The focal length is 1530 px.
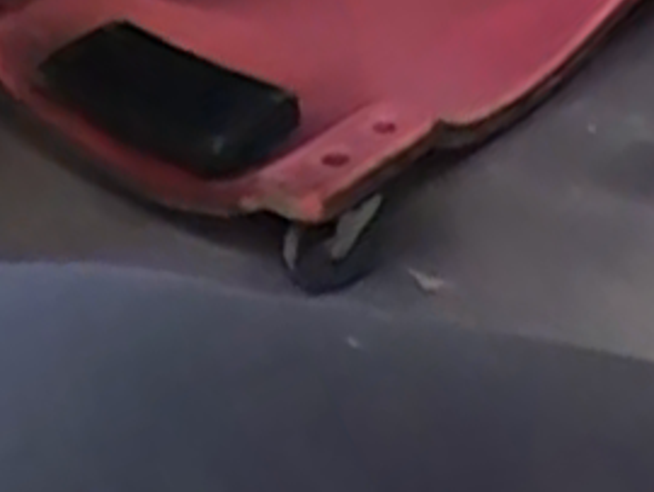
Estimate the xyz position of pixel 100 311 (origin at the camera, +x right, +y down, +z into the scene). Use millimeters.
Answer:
(-55, 16, 375)

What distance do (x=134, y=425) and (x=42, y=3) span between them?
92.8 cm

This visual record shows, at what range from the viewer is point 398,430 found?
1.236ft

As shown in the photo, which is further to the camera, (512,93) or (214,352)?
(512,93)

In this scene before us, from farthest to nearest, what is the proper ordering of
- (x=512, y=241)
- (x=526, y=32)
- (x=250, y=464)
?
(x=526, y=32) > (x=512, y=241) > (x=250, y=464)

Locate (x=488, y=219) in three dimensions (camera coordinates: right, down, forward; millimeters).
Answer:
(121, -20, 1147)

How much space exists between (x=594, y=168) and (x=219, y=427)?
863 mm

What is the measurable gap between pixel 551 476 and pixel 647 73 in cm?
90.4

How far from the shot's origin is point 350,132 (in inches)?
42.53

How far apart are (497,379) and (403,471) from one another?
4.4cm

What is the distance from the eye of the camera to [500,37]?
1.26 m

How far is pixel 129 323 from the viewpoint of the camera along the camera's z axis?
372 mm

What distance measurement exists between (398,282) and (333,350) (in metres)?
0.71

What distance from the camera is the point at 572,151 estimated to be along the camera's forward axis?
3.929 ft

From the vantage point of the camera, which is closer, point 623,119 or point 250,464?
point 250,464

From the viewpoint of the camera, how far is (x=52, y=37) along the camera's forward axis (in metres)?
1.22

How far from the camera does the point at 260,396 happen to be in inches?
14.49

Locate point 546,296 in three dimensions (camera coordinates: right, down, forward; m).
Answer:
(0.160, 0.037, 1.113)

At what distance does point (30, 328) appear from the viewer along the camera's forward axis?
371 millimetres

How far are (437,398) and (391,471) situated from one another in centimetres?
2.7

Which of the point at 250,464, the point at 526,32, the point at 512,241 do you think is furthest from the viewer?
the point at 526,32

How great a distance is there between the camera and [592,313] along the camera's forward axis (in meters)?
1.10

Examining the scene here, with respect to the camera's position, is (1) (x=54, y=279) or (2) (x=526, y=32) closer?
(1) (x=54, y=279)
